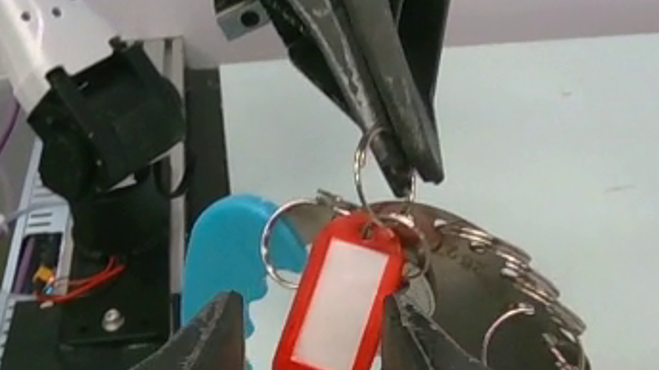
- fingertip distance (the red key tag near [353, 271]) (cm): 1.9
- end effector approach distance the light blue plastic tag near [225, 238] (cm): 4.7
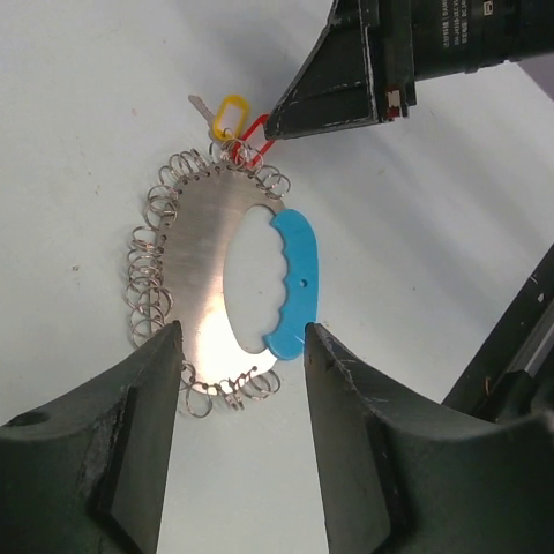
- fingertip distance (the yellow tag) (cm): 27.4
